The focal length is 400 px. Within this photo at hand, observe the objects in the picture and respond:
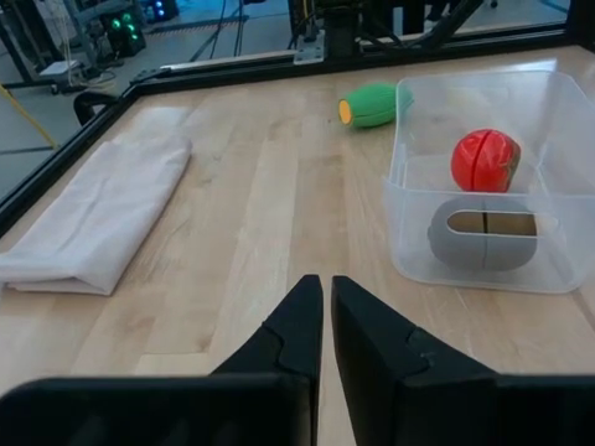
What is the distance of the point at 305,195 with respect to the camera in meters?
0.387

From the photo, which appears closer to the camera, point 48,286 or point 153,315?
point 153,315

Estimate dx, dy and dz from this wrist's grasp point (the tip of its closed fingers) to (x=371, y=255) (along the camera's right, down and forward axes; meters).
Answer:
(0.048, 0.005, 0.200)

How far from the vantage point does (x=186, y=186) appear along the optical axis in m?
0.430

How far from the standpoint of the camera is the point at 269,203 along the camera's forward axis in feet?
1.259

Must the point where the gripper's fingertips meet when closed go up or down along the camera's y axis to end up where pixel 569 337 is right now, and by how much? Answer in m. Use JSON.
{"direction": "down", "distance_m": 0.046}

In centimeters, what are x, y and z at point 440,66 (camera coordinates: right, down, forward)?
(22.0, -24.2, 62.1)

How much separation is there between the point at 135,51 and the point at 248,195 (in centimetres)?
469.9

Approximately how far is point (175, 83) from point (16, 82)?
155.61 inches

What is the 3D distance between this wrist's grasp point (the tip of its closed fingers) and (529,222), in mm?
170

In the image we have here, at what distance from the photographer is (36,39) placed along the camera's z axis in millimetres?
3540

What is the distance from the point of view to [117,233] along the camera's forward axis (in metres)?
0.353

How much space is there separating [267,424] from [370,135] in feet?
1.489

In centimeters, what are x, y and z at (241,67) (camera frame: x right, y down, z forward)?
(-10.0, -27.5, 71.0)

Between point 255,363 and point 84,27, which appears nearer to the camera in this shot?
point 255,363

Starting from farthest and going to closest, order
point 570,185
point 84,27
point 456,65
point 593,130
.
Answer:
point 84,27 → point 456,65 → point 570,185 → point 593,130

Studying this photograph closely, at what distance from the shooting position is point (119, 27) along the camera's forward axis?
4.140 meters

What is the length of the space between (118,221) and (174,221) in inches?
2.00

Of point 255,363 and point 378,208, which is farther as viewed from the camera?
point 378,208

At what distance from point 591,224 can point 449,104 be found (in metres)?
0.209

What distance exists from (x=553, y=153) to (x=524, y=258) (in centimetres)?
15.7

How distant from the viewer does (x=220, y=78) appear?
682 mm

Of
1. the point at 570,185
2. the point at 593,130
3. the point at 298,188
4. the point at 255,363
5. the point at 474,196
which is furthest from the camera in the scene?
the point at 298,188

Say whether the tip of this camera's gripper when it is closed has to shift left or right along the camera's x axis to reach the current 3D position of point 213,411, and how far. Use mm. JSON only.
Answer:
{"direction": "left", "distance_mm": 16}

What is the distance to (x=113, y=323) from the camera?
288 mm

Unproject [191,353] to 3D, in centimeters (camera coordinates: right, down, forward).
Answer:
(-6.9, 8.5, 25.9)

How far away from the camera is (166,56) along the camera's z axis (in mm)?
4073
